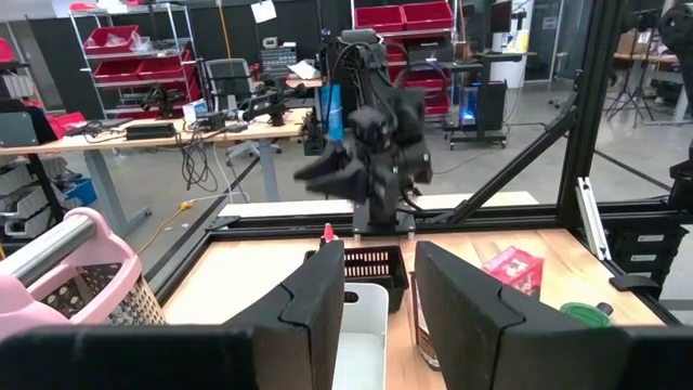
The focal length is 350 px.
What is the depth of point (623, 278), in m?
0.54
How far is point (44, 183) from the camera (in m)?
2.45
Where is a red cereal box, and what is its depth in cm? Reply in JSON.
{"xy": [515, 267], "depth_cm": 40.0}
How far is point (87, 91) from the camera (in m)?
4.53
